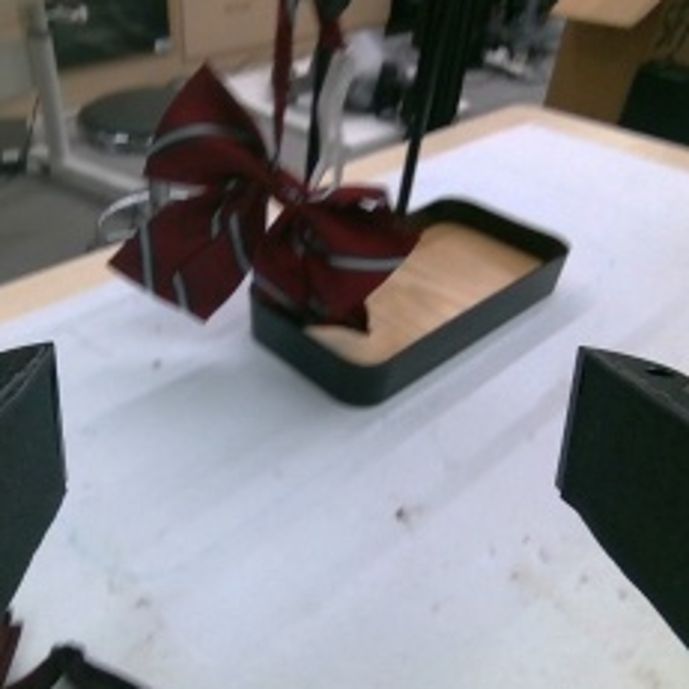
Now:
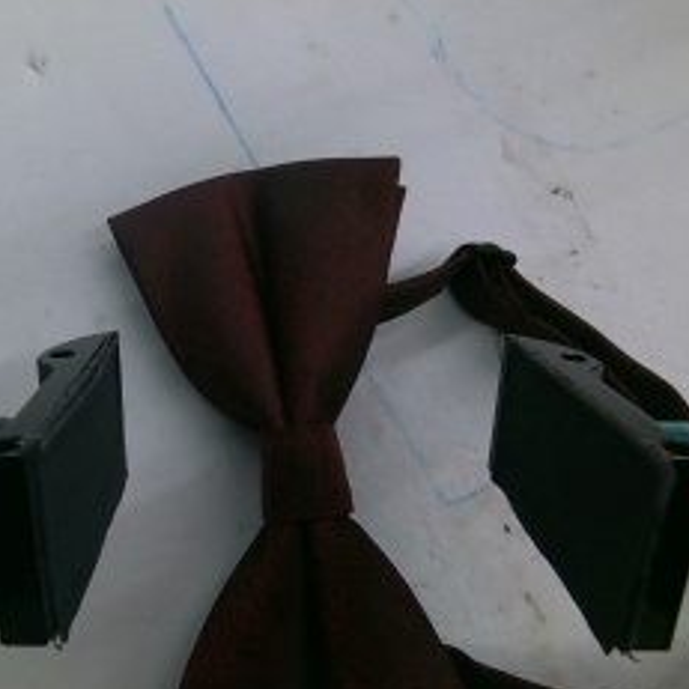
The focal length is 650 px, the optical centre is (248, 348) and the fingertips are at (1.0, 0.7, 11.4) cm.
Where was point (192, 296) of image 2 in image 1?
out of view
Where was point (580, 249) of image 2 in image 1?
[154, 635]
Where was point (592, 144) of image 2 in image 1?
[163, 571]
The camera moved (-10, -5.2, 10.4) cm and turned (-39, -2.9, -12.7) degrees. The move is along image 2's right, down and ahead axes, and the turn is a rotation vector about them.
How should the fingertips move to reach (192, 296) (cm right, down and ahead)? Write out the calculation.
In image 1: out of view, so can't triangulate
Depth ≈ 10.4 cm
Right of the camera = (x − centre x) × depth ÷ focal length = (192 − 248) × 10.4 ÷ 650 = -0.9 cm
Down from the camera = (y − centre y) × depth ÷ focal length = (296 − 348) × 10.4 ÷ 650 = -0.8 cm
Offset = (right, down, depth) − fingertips = (-0.9, -0.8, 10.4) − (1.0, 0.7, 11.4) = (-1.9, -1.5, -1.0) cm
Between the fingers? maybe
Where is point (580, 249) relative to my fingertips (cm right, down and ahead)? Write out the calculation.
In image 1: (154, 635)
Lens distortion: small
Corrected for the turn = (154, 635) rotated by (39, 2.9, 12.7) degrees = (183, 152)
Disparity in x = 183 − 580 = -397 px
Pixels from centre = 183 − 248 = -65 px
Depth = (focal length × move right − pixels from centre × move ahead) ÷ disparity = (650 × (-10) − (-65) × 10.4) ÷ (-397) = (-6500 − (-676)) ÷ (-397) = -5824 ÷ (-397) = 14.7 cm
Right of the camera = (x − centre x) × depth ÷ focal length = (580 − 248) × 14.7 ÷ 650 = 7.5 cm
Down from the camera = (y − centre y) × depth ÷ focal length = (249 − 348) × 14.7 ÷ 650 = -2.2 cm
Offset = (right, down, depth) − fingertips = (7.5, -2.2, 14.7) − (1.0, 0.7, 11.4) = (6.5, -2.9, 3.3) cm
Between the fingers? no
